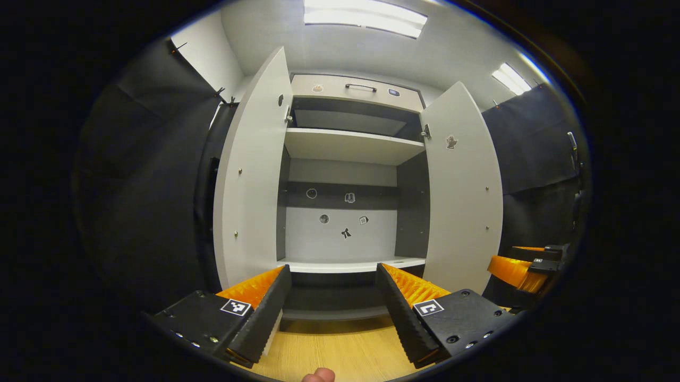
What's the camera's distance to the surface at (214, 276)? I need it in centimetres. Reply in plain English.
The distance from the camera to the surface at (214, 276) is 61.9 centimetres.
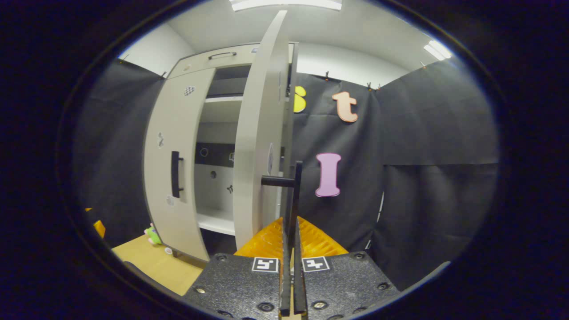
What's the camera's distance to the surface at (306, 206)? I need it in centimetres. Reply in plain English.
The distance from the camera to the surface at (306, 206) is 86.4 centimetres.
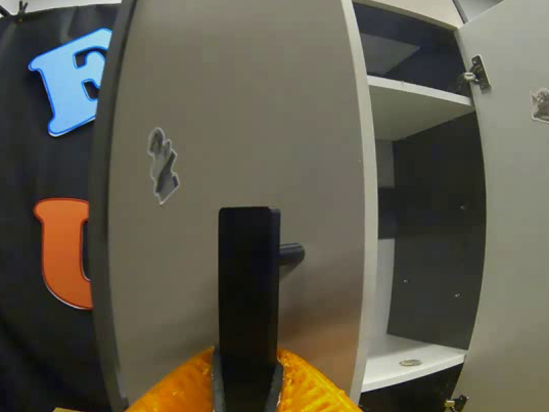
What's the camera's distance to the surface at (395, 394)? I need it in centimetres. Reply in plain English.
The distance from the camera to the surface at (395, 394) is 55.7 centimetres.
